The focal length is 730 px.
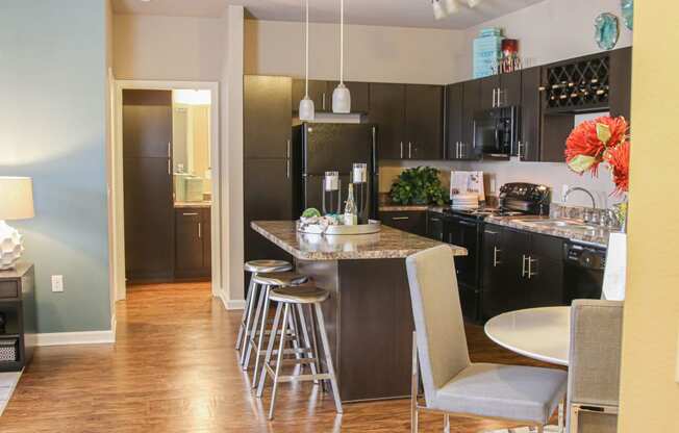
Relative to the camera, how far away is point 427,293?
8.90 feet

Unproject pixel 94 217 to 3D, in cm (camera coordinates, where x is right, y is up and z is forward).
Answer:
(-174, 0, 519)

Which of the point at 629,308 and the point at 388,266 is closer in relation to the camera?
the point at 629,308

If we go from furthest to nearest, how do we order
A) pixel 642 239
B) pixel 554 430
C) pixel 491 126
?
pixel 491 126
pixel 554 430
pixel 642 239

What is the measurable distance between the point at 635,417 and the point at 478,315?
16.3 ft

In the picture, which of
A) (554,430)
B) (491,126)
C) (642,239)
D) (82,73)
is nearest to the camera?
(642,239)

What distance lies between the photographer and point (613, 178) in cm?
225

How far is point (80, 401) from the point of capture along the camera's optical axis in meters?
4.03

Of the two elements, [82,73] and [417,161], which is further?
[417,161]

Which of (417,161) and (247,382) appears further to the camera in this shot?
(417,161)

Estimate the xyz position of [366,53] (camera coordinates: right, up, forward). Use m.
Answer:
(0.26, 1.61, 7.24)

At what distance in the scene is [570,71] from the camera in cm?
521

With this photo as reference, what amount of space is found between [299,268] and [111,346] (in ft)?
4.82

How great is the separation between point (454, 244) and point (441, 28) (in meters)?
2.36

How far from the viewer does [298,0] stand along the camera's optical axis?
6.11m

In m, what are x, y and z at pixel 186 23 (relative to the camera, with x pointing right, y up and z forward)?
(-1.43, 1.80, 6.85)

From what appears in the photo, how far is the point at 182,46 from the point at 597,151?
5288mm

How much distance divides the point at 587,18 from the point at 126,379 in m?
4.08

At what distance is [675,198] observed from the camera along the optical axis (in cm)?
99

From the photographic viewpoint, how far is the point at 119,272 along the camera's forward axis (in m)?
6.92

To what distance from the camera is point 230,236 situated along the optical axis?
6543mm

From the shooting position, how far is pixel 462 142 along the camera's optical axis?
684 centimetres

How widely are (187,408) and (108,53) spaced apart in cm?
314
